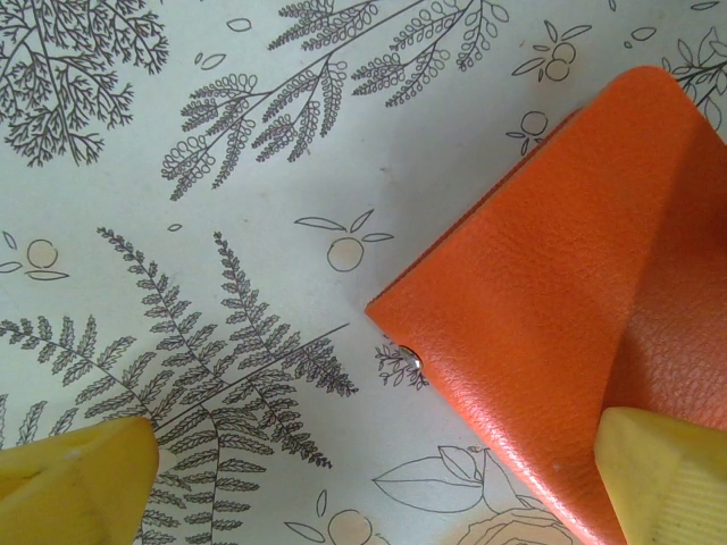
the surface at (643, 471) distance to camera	0.079 m
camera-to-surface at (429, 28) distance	0.100 m
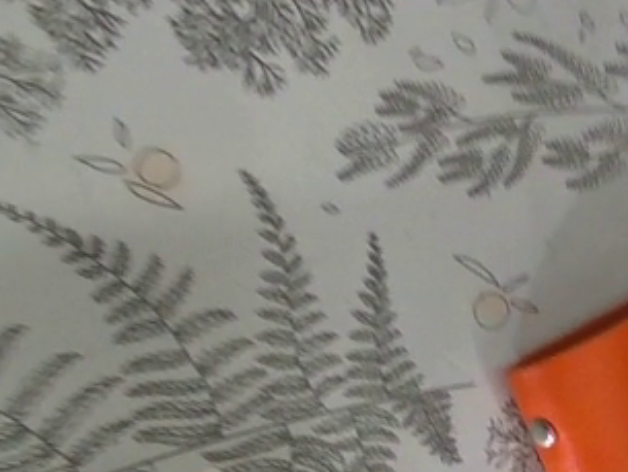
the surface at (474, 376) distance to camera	0.165 m
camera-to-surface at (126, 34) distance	0.154 m
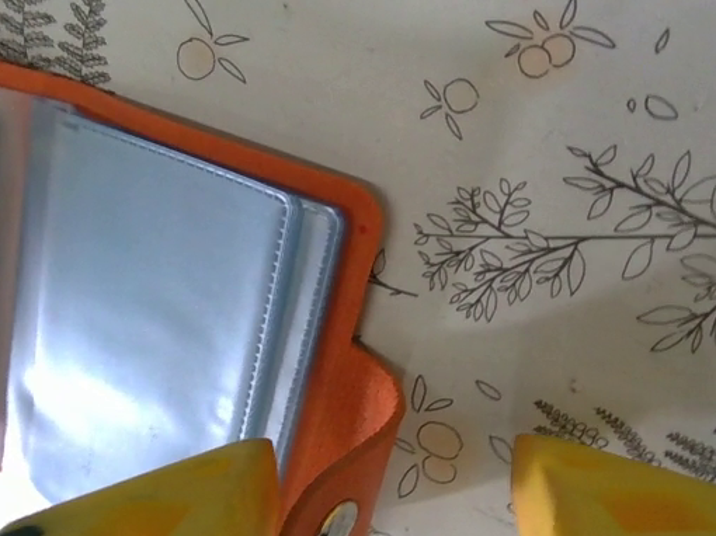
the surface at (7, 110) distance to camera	0.117 m
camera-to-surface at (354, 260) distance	0.100 m
